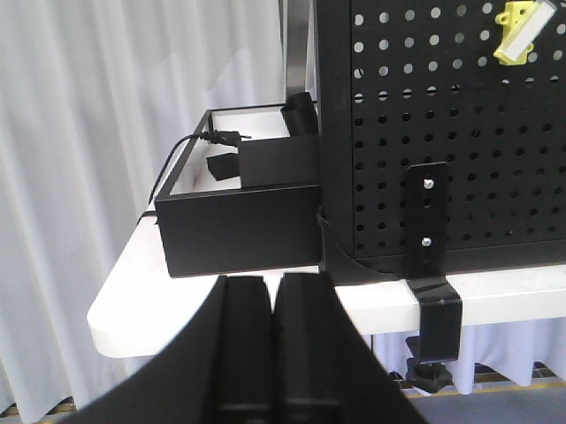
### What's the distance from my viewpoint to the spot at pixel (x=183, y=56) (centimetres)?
97

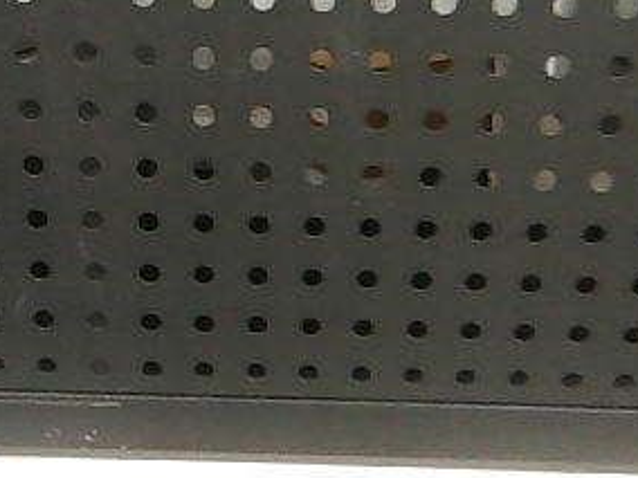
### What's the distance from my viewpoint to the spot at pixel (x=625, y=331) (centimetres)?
34

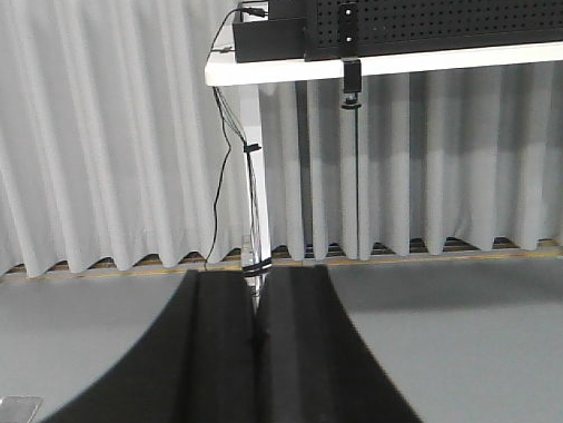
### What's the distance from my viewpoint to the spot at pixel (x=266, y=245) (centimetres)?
139

